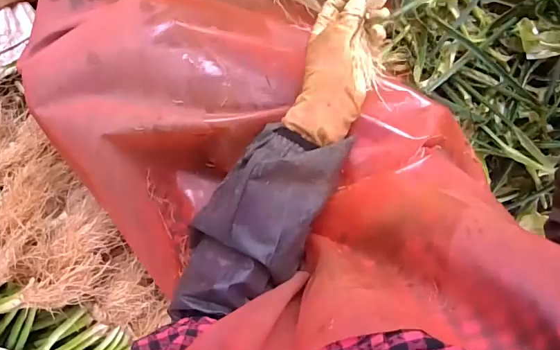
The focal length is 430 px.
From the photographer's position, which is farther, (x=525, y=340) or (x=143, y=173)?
(x=143, y=173)

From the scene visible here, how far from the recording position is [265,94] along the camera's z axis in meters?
0.41

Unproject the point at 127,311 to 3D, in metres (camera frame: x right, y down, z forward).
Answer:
(-0.194, 0.180, 0.505)

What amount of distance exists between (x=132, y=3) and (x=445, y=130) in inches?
14.33

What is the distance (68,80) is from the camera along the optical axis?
1.252 ft

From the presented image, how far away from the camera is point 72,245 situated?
1.497 feet

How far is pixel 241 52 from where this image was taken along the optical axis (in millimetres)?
403

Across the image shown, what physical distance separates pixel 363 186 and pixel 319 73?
113mm

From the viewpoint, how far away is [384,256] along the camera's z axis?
34.7cm

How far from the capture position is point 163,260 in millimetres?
449

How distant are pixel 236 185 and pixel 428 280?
171 millimetres

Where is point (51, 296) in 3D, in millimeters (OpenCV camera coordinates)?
(-262, 148, 427)

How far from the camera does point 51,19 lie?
446 millimetres

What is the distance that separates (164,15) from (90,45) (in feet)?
0.27

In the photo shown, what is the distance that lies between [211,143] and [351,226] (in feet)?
0.49

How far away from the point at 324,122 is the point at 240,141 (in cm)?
8.6

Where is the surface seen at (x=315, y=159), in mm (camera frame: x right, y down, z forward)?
(29, -13, 355)

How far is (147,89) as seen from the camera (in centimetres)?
38.7

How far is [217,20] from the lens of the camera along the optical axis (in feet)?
1.33
